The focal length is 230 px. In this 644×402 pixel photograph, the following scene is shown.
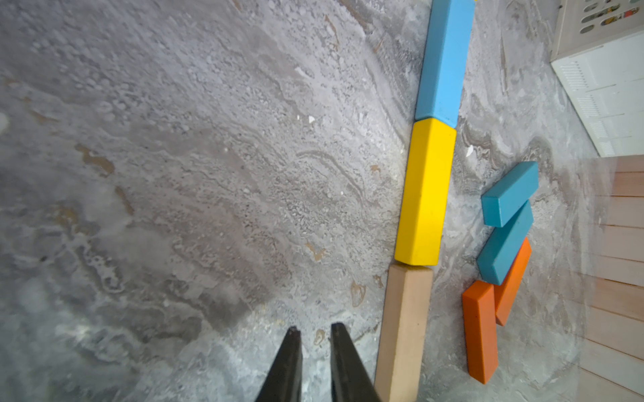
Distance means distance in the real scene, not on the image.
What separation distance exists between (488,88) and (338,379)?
0.250 m

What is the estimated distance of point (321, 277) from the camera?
4.98 inches

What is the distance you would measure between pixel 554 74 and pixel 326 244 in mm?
366

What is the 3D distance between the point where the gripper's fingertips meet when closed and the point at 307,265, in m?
0.033

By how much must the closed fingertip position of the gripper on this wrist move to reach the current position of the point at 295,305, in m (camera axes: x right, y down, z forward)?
(-0.011, -0.001, 0.024)

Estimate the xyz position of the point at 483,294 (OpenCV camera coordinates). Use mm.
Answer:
(149, 75, 201)

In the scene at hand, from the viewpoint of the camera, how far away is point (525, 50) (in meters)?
0.232

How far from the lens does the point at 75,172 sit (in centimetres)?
7.4

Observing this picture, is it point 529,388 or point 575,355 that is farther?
point 575,355

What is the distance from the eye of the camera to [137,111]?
0.267ft

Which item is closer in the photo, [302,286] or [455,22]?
[302,286]

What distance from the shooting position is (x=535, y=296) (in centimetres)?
30.3

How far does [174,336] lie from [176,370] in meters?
0.014

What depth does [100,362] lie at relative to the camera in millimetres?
81

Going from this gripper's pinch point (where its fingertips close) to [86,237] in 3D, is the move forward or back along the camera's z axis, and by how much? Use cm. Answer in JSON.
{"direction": "back", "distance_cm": 1.8}

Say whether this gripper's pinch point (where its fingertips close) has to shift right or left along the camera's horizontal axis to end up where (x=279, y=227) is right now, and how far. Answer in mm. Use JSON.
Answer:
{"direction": "left", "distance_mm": 19}

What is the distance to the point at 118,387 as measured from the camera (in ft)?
0.276

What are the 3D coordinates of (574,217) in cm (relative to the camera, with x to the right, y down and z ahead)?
(42.5, 1.8, 36.9)

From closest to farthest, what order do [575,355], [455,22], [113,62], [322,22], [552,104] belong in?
[113,62] < [322,22] < [455,22] < [552,104] < [575,355]

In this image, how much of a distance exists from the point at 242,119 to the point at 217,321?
8.5 cm

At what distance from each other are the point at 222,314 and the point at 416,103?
0.166 meters

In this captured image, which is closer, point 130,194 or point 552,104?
point 130,194

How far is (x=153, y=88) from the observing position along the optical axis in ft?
0.272

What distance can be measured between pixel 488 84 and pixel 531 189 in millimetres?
113

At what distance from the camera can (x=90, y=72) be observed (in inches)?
2.93

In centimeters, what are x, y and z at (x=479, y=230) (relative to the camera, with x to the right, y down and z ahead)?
(15.6, 2.2, 21.5)

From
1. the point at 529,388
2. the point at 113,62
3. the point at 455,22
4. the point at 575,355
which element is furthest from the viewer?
the point at 575,355
